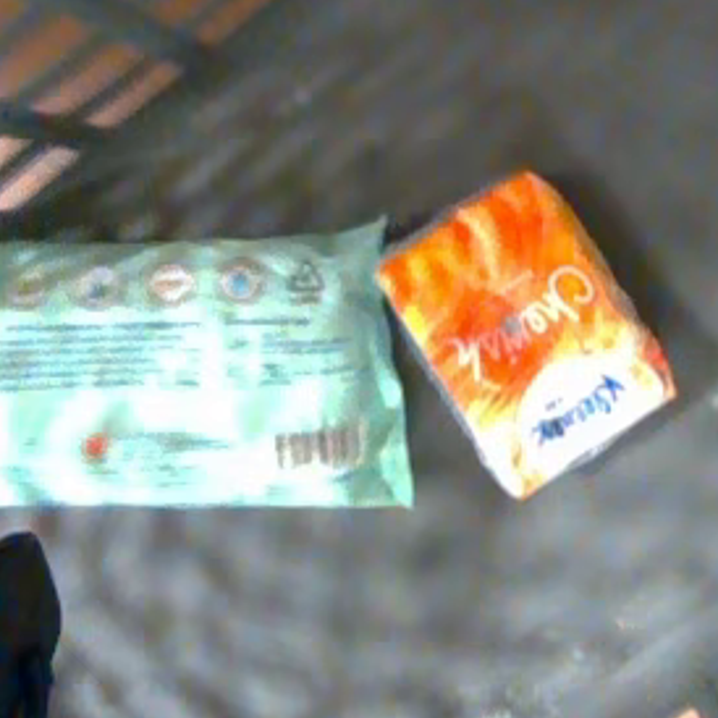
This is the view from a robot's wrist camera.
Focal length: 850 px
### After spinning the image half a turn, is the orange packet near (535, 341) on the right-hand side?
(1) yes (2) no
2

### Starting above the pale green wipes pack, does the gripper need to move right in the image to reach the orange packet near (535, 341)?
(1) no (2) yes
2

### Which side border of the image, right or left, has more space between it and the pale green wipes pack?
(1) right (2) left
1

